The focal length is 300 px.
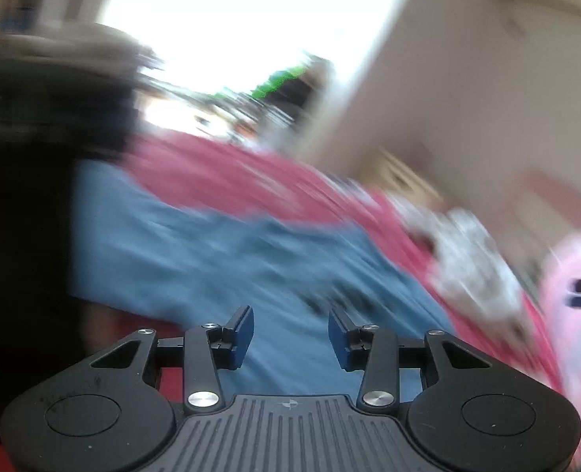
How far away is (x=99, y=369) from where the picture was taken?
6.3 centimetres

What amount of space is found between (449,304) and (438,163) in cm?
161.0

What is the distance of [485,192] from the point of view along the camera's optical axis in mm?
1491

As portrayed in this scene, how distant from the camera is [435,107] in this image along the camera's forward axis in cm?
179.2

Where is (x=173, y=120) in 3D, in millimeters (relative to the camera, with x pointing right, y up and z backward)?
(-902, 903, -2063)

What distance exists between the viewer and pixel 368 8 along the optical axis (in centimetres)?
140.8

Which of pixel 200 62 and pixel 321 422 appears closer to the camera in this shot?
pixel 321 422

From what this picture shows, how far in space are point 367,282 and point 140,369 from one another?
1.238ft

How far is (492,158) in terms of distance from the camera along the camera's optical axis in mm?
1453

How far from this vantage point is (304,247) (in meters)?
0.423

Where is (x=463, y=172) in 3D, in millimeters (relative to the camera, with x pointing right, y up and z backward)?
(1097, 412, -1638)

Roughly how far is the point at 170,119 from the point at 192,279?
219.4cm

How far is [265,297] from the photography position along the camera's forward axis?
1.008 feet

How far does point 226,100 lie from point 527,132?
83.30 inches

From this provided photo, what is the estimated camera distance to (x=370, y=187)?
178.4 centimetres

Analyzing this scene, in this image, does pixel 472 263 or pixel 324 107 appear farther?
pixel 324 107

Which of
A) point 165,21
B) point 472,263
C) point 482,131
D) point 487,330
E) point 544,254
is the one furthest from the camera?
point 165,21

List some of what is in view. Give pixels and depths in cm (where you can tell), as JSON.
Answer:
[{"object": "blue garment", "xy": [219, 268], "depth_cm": 31.1}, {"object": "pink-red bed cover", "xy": [227, 177], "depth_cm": 50.9}, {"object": "dark mass", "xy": [21, 205]}, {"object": "white-grey garment", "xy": [468, 256], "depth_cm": 61.2}]
